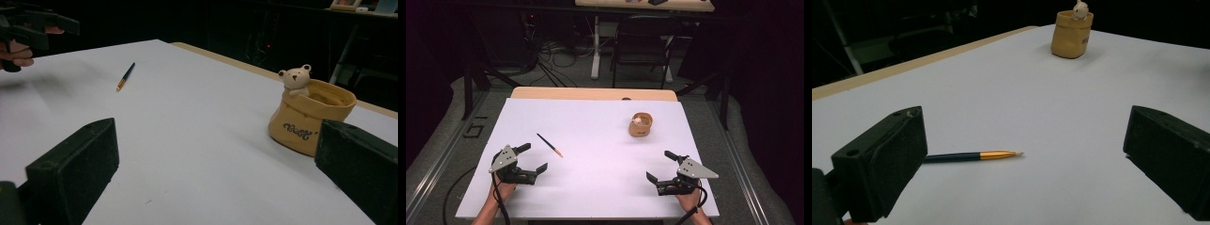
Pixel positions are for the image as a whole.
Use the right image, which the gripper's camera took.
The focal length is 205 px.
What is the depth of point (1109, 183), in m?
0.182
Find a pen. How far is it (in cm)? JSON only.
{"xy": [971, 156], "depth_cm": 20.1}
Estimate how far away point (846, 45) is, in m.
1.216
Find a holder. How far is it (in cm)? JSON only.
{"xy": [1072, 36], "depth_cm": 38.9}
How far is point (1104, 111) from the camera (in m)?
0.269
